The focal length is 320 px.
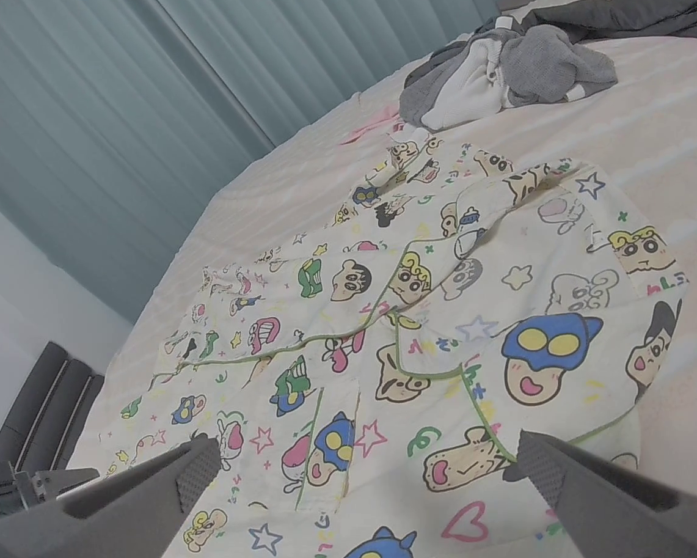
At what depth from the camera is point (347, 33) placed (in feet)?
3.977

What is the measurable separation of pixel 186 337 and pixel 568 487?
1.701 feet

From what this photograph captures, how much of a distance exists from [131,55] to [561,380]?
1.869 metres

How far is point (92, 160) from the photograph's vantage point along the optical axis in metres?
1.389

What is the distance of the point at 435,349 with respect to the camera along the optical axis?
0.202 meters

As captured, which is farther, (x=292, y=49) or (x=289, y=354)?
(x=292, y=49)

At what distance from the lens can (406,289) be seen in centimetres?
26.3

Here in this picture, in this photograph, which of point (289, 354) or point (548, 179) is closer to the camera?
point (548, 179)

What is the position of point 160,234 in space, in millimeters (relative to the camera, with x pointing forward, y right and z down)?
(1738, -1131, -270)

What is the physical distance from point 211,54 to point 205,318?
4.456 feet

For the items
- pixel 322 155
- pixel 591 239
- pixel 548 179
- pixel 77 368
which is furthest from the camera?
pixel 77 368

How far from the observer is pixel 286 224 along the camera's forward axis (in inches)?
21.51

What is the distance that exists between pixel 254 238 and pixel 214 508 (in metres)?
0.480

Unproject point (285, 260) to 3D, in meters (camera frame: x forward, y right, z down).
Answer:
(0.436, -0.087, -0.026)

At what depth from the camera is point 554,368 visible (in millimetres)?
135

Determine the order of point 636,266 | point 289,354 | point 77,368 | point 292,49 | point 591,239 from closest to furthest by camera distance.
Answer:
point 636,266 < point 591,239 < point 289,354 < point 292,49 < point 77,368

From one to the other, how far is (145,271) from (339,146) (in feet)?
5.846

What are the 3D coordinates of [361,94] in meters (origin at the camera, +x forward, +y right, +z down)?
(1.115, 0.048, -0.710)

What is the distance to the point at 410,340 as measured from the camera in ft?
0.692

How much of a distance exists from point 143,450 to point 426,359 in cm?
37.7

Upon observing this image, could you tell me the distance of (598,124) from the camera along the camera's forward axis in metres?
0.259

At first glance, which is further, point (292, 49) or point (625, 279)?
point (292, 49)

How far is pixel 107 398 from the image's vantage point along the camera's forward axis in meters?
0.553
